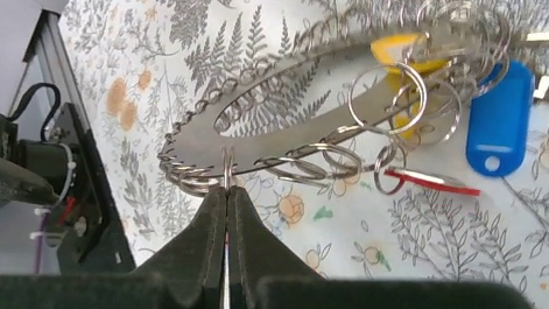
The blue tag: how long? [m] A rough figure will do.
0.04 m
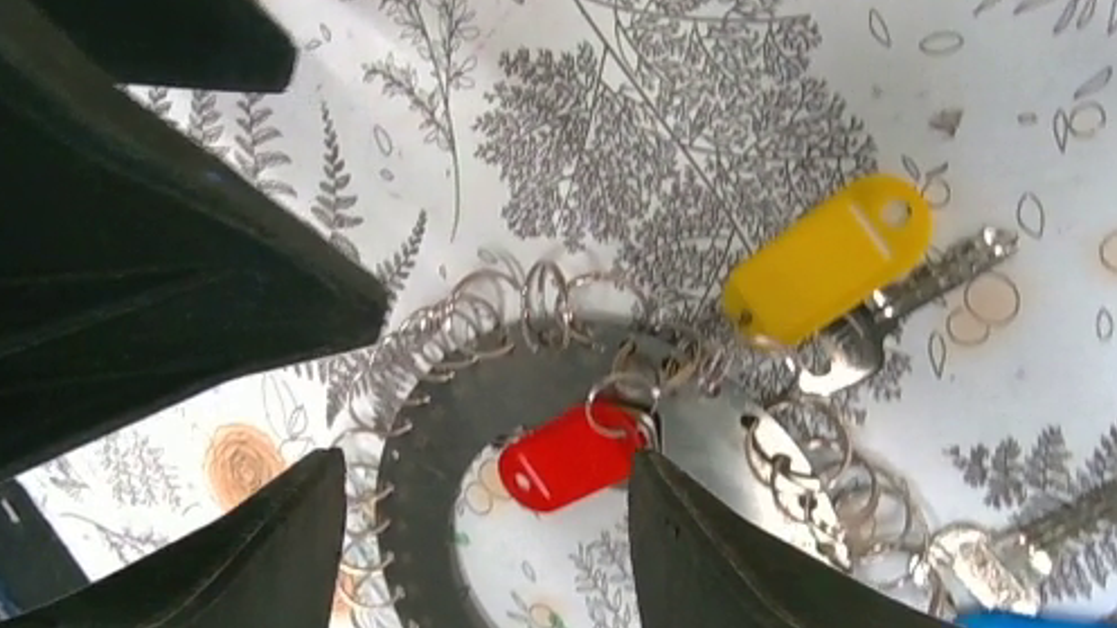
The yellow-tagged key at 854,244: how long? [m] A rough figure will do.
0.05 m
